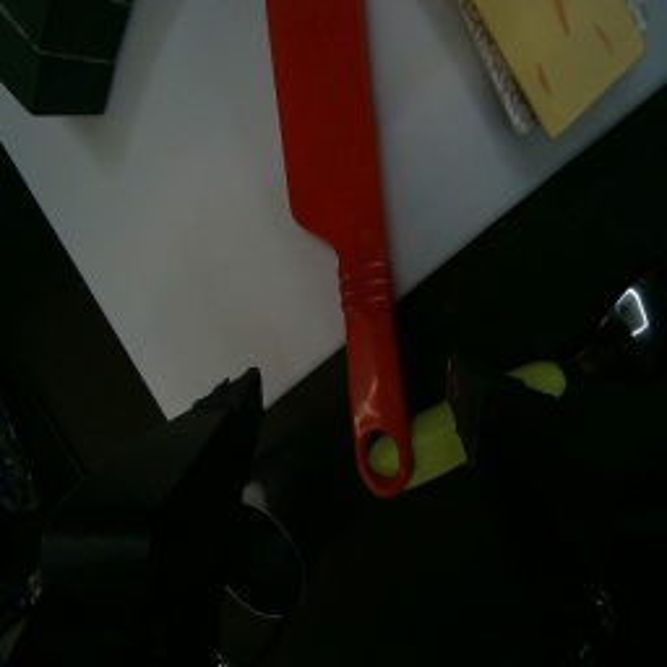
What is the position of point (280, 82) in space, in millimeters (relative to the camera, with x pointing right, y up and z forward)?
(-20, 71, 152)

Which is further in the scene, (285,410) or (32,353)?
(32,353)

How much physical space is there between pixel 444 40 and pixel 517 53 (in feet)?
0.121

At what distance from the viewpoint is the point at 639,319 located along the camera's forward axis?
0.430 feet

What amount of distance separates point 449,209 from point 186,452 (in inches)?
4.17

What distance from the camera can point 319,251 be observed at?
168 millimetres

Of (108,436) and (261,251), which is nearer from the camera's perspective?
(261,251)

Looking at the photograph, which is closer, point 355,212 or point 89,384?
point 355,212

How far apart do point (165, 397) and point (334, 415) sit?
0.325ft

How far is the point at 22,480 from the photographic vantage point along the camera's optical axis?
0.306 m

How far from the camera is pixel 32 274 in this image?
242 millimetres

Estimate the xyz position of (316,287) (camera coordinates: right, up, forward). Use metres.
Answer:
(-0.007, 0.015, 0.173)

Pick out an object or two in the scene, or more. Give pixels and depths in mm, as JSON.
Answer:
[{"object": "white board", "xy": [186, 238], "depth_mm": 191}, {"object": "red knife", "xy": [334, 196], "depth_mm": 155}]

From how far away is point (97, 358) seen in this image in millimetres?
238

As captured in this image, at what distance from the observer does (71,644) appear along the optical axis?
0.212ft

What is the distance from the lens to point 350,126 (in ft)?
0.482

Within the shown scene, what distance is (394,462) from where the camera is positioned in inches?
6.72

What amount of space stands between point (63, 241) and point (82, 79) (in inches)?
3.11
